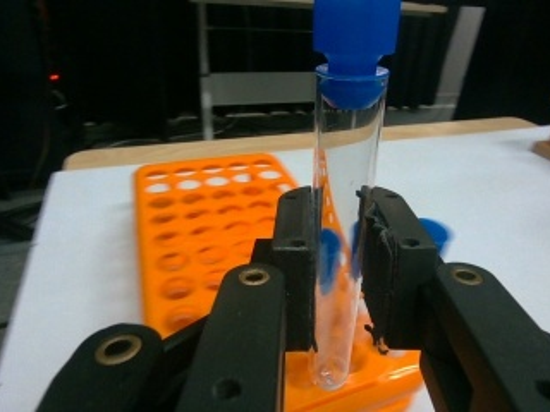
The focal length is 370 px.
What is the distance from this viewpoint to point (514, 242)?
1.089 feet

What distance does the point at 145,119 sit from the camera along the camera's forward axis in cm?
173.3

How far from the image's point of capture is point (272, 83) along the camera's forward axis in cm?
183.8

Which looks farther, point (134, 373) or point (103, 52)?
point (103, 52)

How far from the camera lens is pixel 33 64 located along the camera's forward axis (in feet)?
3.926

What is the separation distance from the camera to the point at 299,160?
0.457m

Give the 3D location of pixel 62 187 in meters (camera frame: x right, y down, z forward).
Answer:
(-0.207, -0.018, 0.380)

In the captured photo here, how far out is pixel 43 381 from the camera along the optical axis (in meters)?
0.211

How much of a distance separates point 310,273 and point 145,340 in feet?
0.110

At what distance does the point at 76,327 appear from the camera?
0.794ft

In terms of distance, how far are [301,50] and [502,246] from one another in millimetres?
1921

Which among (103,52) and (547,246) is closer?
(547,246)

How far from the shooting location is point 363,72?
0.062 meters

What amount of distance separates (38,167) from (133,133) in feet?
1.851

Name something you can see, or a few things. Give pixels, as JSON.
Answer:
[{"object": "clear test tube", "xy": [346, 213]}]

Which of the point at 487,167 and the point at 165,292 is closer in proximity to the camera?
the point at 165,292

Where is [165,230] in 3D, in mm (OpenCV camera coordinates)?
(-71, 16, 250)
